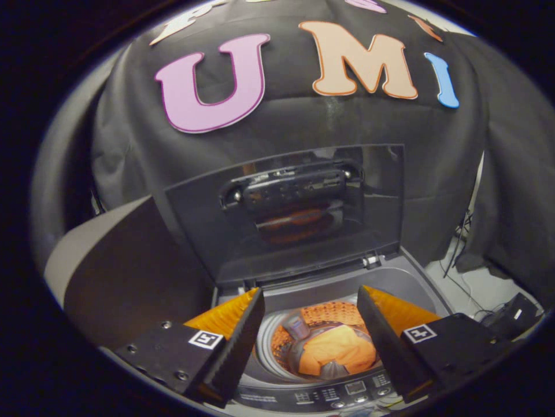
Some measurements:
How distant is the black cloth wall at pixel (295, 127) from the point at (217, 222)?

Approx. 295 millimeters.

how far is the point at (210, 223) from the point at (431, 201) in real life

Approx. 685 millimeters.

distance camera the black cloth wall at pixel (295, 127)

Approx. 400 millimeters.

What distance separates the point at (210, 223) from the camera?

Approx. 274 millimeters.

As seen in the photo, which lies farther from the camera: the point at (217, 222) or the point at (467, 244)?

The point at (467, 244).

